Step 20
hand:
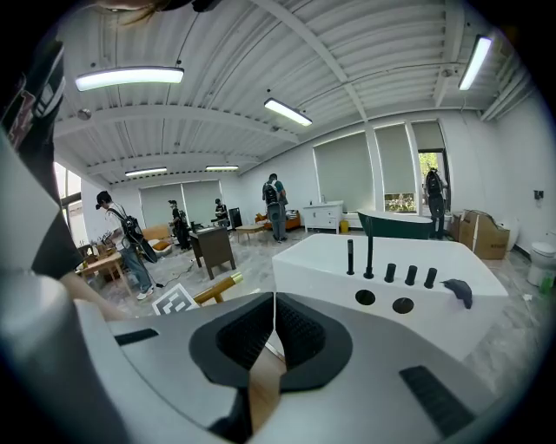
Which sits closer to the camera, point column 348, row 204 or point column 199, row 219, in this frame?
Point column 348, row 204
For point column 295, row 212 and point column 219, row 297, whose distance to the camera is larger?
Point column 295, row 212
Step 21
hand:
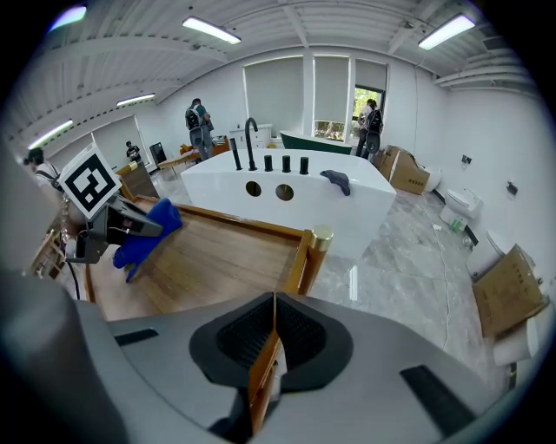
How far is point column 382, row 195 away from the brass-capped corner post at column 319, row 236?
66 cm
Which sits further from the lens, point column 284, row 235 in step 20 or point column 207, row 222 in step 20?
Point column 207, row 222 in step 20
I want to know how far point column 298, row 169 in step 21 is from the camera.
70 cm
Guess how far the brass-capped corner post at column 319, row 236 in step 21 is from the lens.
14 cm
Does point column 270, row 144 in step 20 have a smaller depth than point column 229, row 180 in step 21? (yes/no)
No
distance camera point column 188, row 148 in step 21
338 cm
